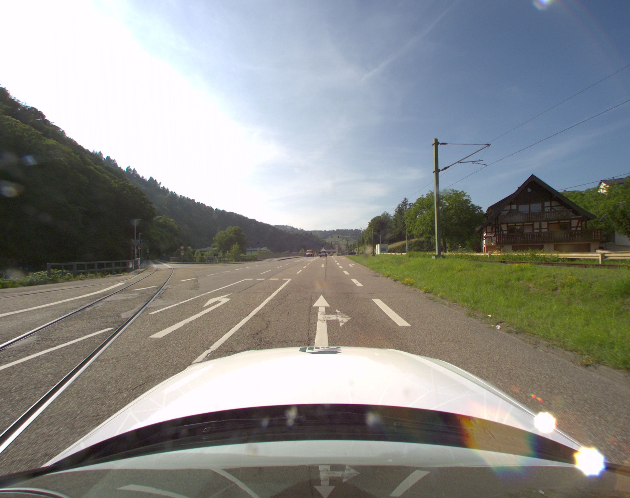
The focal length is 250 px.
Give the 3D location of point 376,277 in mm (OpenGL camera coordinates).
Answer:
(3422, -1586, -13980)

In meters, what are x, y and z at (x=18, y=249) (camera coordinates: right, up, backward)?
(-68.88, -0.05, -59.03)

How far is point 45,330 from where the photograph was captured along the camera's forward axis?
4515 millimetres

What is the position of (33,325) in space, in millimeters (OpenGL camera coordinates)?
(-5483, -1468, -4928)

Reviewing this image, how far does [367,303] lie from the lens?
7151 mm

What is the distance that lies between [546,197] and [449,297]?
33614 millimetres

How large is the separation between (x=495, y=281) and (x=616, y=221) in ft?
85.8

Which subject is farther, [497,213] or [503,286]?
[497,213]

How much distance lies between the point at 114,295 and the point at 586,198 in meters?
73.4

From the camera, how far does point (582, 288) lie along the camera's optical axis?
553 cm

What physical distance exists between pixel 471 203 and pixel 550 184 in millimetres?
15662

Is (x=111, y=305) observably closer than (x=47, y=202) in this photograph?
Yes

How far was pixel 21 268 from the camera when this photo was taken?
57109mm

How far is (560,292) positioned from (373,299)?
173 inches

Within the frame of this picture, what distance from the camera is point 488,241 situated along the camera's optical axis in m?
32.9

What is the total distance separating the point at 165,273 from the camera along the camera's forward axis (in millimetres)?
17981

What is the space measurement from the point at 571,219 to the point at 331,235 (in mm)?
55867

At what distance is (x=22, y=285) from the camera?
467 inches

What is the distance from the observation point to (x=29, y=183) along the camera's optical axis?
55.6 metres

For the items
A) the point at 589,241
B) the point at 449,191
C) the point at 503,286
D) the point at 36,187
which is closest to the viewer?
the point at 503,286

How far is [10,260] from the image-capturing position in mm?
55247

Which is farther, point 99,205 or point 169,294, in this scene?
point 99,205

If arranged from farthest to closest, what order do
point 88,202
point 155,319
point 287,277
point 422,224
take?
1. point 88,202
2. point 422,224
3. point 287,277
4. point 155,319
